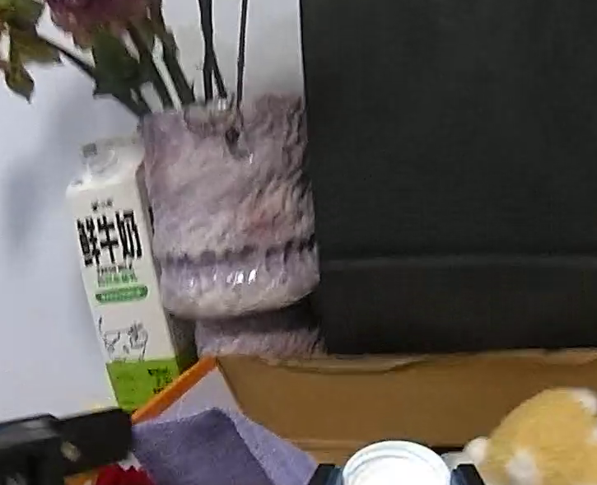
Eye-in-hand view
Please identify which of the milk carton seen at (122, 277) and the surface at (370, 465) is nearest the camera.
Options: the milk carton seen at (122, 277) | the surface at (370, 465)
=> the surface at (370, 465)
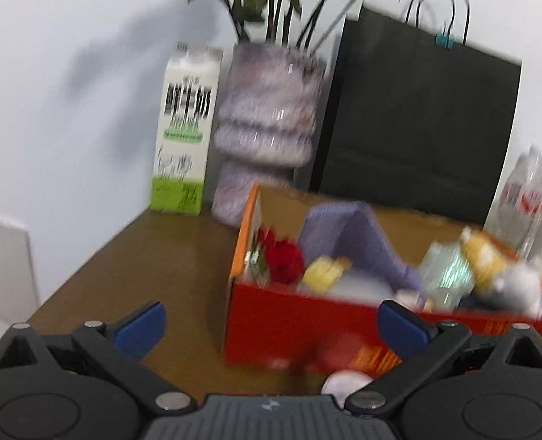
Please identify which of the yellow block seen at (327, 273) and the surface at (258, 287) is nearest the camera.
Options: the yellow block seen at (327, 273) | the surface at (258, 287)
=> the surface at (258, 287)
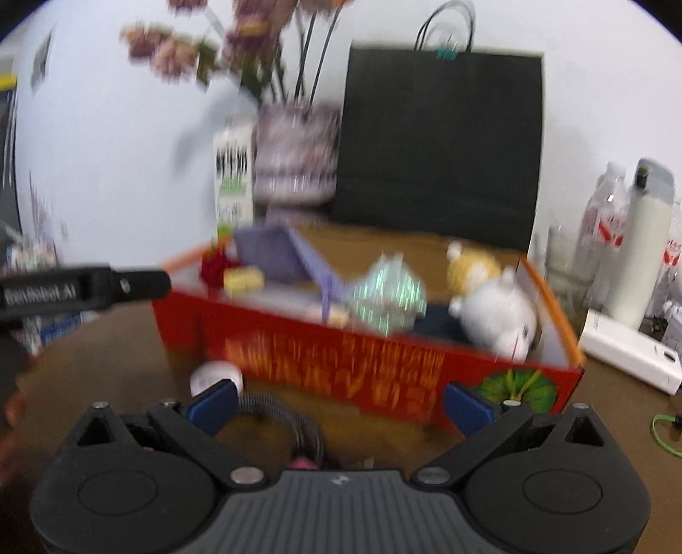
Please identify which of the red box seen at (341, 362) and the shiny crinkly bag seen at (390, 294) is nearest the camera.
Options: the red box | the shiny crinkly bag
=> the red box
